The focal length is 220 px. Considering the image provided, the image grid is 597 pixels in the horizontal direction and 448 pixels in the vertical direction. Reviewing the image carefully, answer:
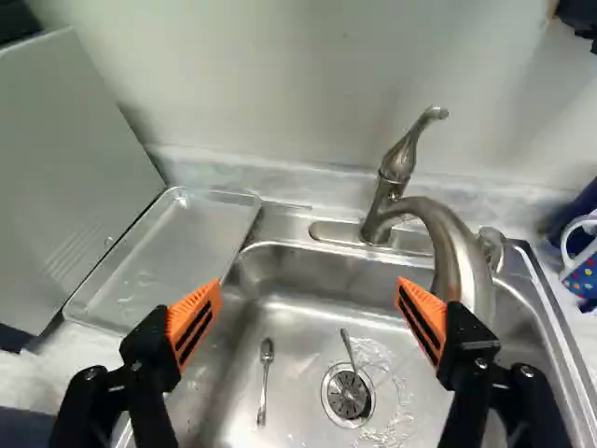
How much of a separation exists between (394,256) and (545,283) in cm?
27.0

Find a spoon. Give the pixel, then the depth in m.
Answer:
(264,372), 0.490 m

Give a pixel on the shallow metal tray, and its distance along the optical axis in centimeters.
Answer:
[169,258], 42.9 centimeters

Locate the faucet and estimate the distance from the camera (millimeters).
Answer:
(448, 251), 199 millimeters

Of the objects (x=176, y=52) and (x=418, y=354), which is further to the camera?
(x=418, y=354)

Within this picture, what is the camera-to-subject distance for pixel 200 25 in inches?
12.73

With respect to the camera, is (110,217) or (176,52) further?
(110,217)

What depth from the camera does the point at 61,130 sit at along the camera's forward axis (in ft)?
1.00

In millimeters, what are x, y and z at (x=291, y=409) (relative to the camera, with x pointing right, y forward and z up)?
(-33, 455, -364)

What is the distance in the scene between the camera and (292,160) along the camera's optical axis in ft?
1.53

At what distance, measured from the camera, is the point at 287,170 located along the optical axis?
468mm

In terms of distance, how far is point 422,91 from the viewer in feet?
1.11

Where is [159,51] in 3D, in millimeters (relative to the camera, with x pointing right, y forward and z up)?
(-245, 359, 301)

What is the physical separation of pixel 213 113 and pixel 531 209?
0.64 m

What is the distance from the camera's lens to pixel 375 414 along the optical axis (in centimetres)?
44.8

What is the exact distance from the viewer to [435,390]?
464 millimetres

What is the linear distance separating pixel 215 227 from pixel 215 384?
0.29m

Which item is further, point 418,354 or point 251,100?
point 418,354

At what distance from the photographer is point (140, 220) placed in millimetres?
458

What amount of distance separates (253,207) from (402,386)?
505mm
